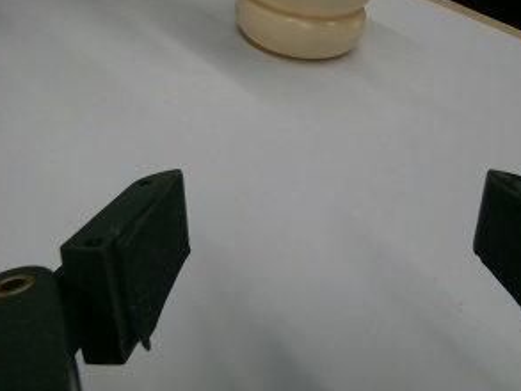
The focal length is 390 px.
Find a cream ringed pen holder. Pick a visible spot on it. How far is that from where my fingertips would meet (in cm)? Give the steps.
Where the fingertips would meet: pixel (328, 207), depth ≈ 11.2 cm
Cream ringed pen holder: pixel (299, 2), depth ≈ 25.3 cm
Ahead = object depth - fingertip depth = 25.3 - 11.2 = 14.1 cm
Right of the fingertips ≈ -0.7 cm
Down from the fingertips ≈ -12.4 cm
Total distance = sqrt(ahead^2 + right^2 + down^2) = sqrt(14.1^2 + (-0.7)^2 + (-12.4)^2) = 18.8 cm
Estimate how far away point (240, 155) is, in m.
0.207
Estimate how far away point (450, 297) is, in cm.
16.3
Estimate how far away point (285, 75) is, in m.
0.270
